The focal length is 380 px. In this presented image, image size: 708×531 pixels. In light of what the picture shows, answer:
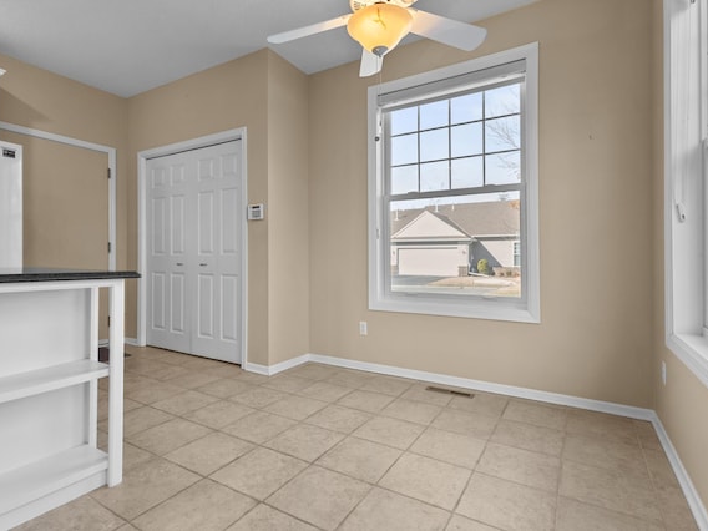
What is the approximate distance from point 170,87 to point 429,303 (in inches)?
137

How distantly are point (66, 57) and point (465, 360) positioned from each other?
4.44 m

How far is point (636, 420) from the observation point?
7.86ft

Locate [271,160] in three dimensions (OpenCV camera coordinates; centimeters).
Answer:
(-73, -93, 334)

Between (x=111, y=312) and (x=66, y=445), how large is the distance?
2.17 ft

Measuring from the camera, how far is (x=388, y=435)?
220 centimetres

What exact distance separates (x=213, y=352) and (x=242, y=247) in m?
1.12

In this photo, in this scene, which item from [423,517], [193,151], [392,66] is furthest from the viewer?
[193,151]

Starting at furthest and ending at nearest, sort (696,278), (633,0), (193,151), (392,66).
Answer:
(193,151), (392,66), (633,0), (696,278)

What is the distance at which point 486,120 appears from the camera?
9.71ft

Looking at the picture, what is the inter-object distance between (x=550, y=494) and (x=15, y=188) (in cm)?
400

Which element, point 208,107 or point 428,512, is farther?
point 208,107

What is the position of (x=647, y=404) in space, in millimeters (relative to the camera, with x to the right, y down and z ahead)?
(1836, 871, 2417)

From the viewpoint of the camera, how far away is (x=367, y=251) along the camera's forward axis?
135 inches

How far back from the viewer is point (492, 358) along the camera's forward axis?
2.89 metres

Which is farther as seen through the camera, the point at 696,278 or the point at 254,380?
the point at 254,380

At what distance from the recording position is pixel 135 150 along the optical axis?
430cm

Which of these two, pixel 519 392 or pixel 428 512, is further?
pixel 519 392

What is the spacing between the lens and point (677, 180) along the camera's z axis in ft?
6.25

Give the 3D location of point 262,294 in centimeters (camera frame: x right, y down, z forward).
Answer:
(-81, 26, 336)

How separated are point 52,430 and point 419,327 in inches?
95.8

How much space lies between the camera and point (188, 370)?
11.2 ft

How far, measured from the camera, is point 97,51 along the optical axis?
3380 millimetres
